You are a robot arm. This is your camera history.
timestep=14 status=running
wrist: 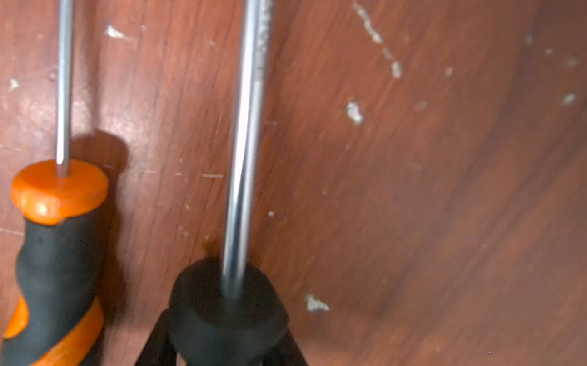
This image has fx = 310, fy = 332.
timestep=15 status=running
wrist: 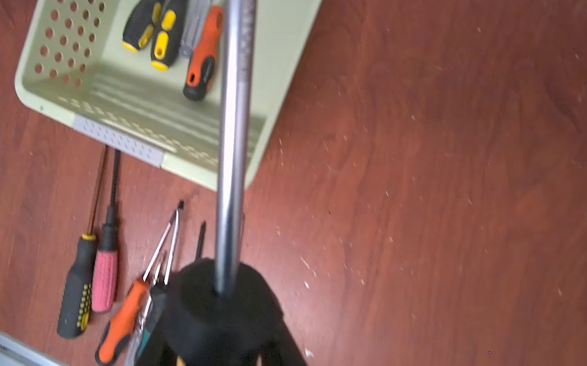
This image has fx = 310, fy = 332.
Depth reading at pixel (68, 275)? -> 269mm.
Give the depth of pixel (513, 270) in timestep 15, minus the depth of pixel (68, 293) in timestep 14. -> 231mm.
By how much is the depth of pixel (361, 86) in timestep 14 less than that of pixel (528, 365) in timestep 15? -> 228mm.
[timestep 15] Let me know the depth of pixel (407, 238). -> 292mm.
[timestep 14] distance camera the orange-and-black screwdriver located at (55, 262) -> 60mm.
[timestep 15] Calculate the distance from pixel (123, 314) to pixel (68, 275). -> 66mm.
